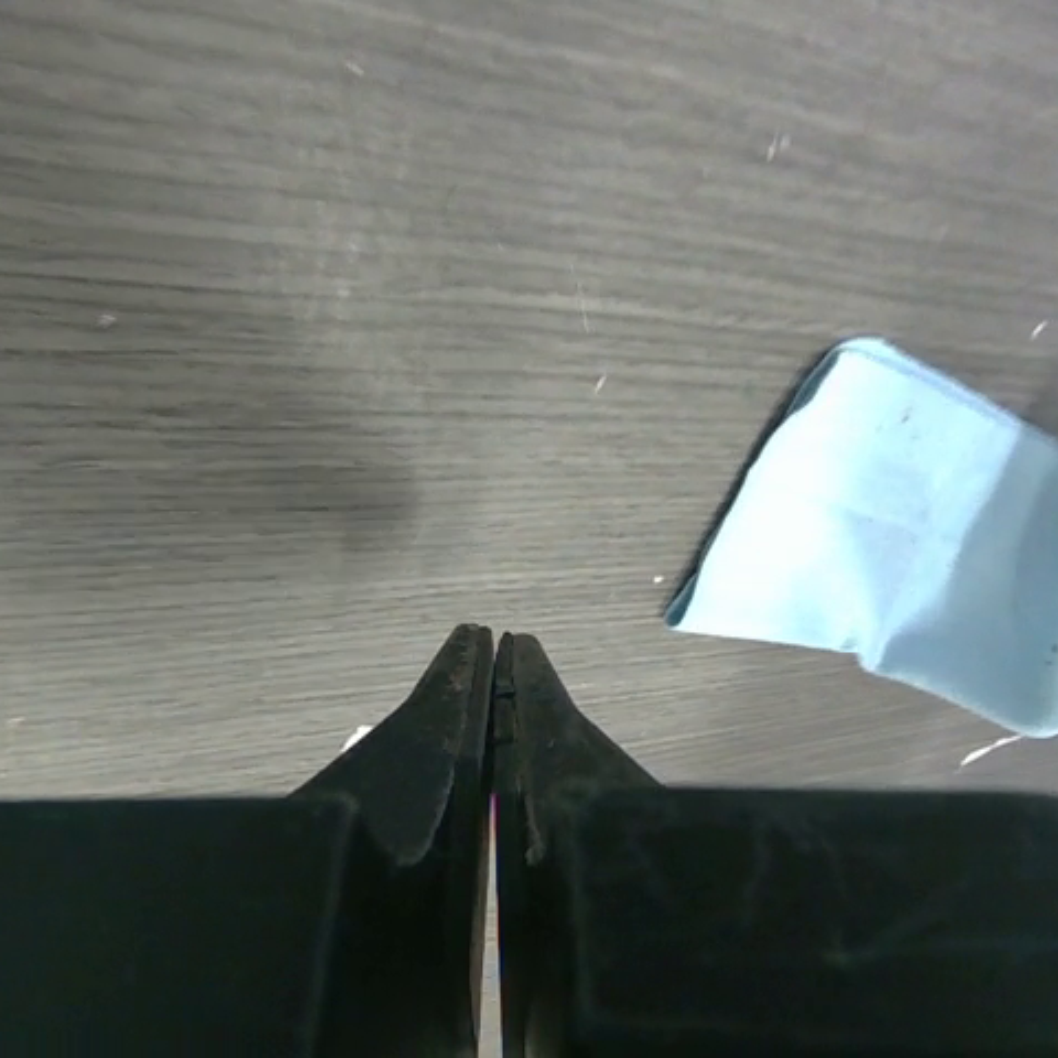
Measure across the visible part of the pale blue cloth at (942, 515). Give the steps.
Actual size ~ 7.5 cm
Edge pixels: (879, 671), (990, 402)
Size in pixels = sqrt((990 - 879)**2 + (671 - 402)**2) = 291 px
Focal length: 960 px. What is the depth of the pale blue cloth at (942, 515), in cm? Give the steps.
Depth = focal length * actual size / size in pixels = 960 * 7.5 / 291 = 24.7 cm
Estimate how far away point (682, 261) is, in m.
0.159
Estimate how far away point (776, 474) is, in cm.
19.8
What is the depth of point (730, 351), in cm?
17.5
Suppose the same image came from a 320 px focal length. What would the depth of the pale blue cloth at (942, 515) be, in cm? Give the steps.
Depth = focal length * actual size / size in pixels = 320 * 7.5 / 291 = 8.2 cm
